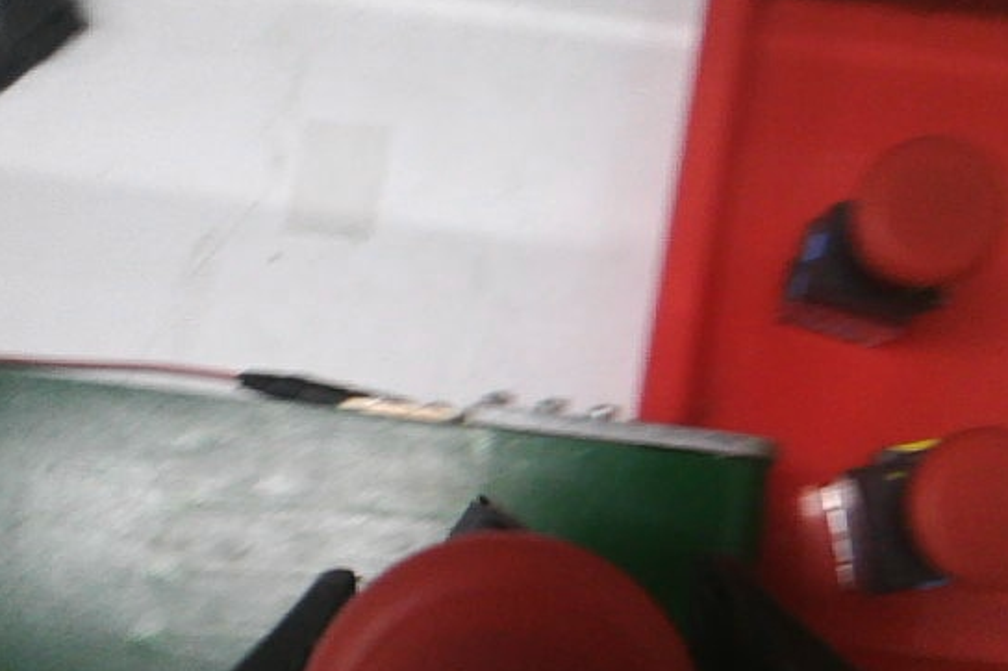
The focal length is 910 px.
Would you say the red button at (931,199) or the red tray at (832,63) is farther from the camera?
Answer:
red tray
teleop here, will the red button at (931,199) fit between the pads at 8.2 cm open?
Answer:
Yes
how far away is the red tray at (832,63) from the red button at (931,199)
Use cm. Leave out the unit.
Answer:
11.1
